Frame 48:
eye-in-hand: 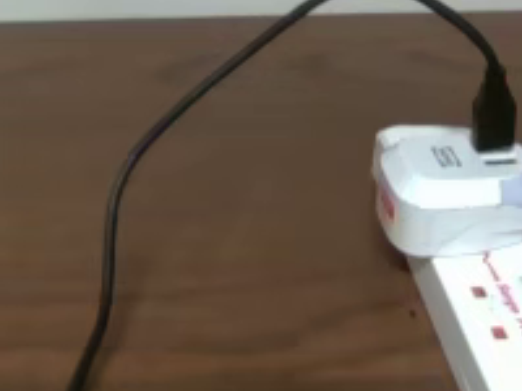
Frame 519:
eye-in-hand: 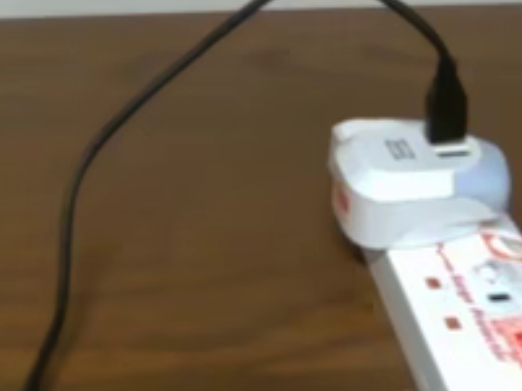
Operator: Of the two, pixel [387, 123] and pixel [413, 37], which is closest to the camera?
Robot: pixel [387, 123]
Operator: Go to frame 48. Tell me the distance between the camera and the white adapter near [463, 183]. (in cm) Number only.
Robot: 34.5
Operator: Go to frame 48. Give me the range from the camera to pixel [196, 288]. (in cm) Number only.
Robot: 37.3
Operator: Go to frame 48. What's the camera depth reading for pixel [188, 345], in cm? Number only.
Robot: 34.4
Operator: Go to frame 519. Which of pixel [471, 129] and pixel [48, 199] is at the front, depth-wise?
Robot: pixel [48, 199]
